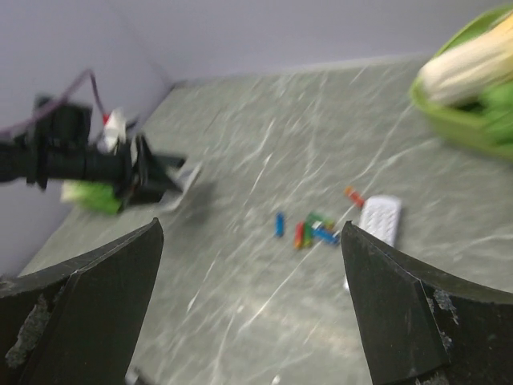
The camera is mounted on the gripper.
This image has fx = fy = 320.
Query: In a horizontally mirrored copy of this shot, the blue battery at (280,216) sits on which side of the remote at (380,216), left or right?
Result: right
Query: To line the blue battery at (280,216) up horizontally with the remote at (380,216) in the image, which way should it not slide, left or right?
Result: left
